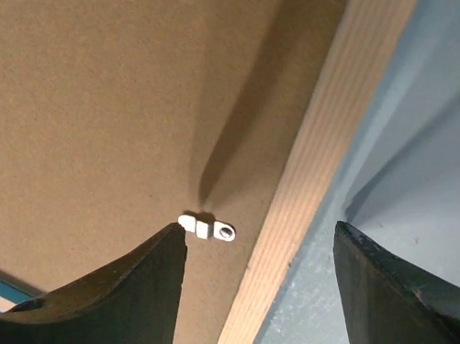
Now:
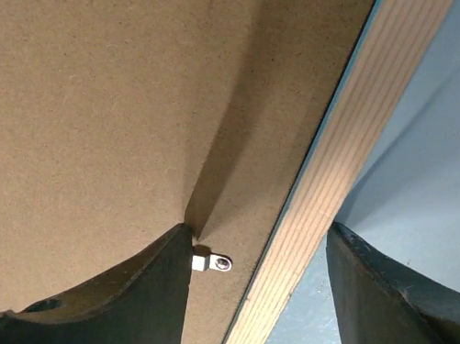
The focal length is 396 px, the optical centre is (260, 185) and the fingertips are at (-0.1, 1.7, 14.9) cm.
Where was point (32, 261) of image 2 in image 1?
[54, 224]
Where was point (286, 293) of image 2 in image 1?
[286, 261]
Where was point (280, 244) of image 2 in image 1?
[275, 220]
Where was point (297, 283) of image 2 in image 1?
[296, 253]
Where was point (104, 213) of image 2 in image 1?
[115, 176]
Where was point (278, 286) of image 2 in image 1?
[278, 255]
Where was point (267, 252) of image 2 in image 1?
[264, 227]
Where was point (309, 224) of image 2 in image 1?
[302, 205]
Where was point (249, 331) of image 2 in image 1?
[250, 302]
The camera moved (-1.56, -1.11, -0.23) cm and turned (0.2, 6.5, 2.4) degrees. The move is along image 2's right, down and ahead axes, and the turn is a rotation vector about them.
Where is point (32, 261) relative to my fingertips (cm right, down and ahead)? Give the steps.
In image 1: (54, 224)
Lens distortion: small
With the camera's turn undone = (54, 224) rotated by (-0.2, -6.5, -2.4) degrees = (-5, 238)
Parallax in x = -5 - 32 = -37 px
Pixels from centre = -5 - 260 = -265 px
Depth = (focal length * move right - pixels from centre * move ahead) / parallax = (396 * (-1.56) - (-265) * (-0.23)) / (-37) = (-617.76 - 60.95) / (-37) = -678.71 / (-37) = 18.3 cm
Right of the camera = (x - centre x) * depth / focal length = (32 - 260) * 18.3 / 396 = -10.5 cm
Down from the camera = (y - centre y) * depth / focal length = (261 - 185) * 18.3 / 396 = 3.5 cm
From the fingertips = (right, down, depth) - fingertips = (-10.5, 3.5, 18.3) - (-0.1, 1.7, 14.9) = (-10.4, 1.8, 3.4) cm
If I closed now, would that point be between the fingertips? no
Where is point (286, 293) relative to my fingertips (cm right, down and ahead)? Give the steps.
In image 1: (286, 261)
Lens distortion: small
With the camera's turn undone = (286, 261) rotated by (-0.2, -6.5, -2.4) degrees = (244, 262)
Parallax in x = 244 - 286 = -42 px
Pixels from centre = 244 - 260 = -16 px
Depth = (focal length * move right - pixels from centre * move ahead) / parallax = (396 * (-1.56) - (-16) * (-0.23)) / (-42) = (-617.76 - 3.68) / (-42) = -621.44 / (-42) = 14.8 cm
Right of the camera = (x - centre x) * depth / focal length = (286 - 260) * 14.8 / 396 = 1.0 cm
Down from the camera = (y - centre y) * depth / focal length = (293 - 185) * 14.8 / 396 = 4.0 cm
From the fingertips = (right, down, depth) - fingertips = (1.0, 4.0, 14.8) - (-0.1, 1.7, 14.9) = (1.1, 2.3, -0.1) cm
If I closed now, would that point be between the fingertips? maybe
